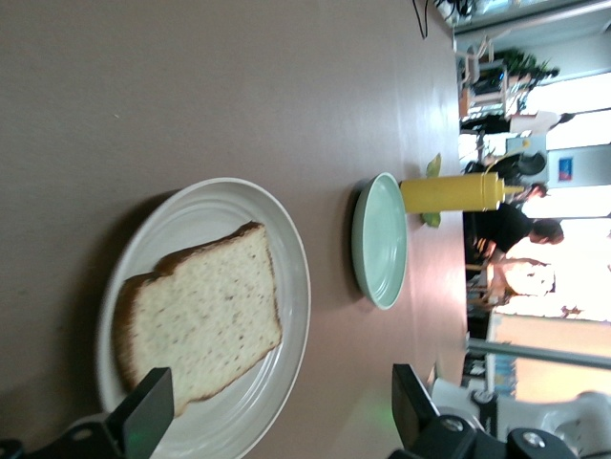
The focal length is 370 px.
closer to gripper tips (the plate seen at (220, 427), the bread slice) - The bread slice.
